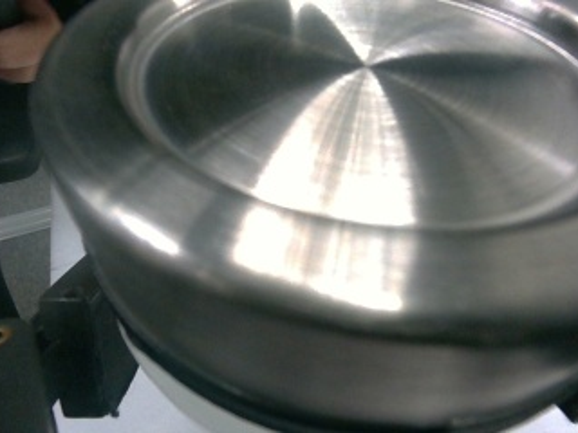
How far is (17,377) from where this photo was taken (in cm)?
5.8

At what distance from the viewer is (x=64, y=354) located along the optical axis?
0.073 meters

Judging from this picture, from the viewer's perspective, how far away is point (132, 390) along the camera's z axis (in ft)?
0.659

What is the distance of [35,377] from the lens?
5.8 cm

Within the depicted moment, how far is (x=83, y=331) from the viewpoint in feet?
0.236

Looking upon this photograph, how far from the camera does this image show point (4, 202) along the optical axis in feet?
4.325

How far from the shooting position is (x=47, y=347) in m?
0.070

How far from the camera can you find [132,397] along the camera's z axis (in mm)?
198
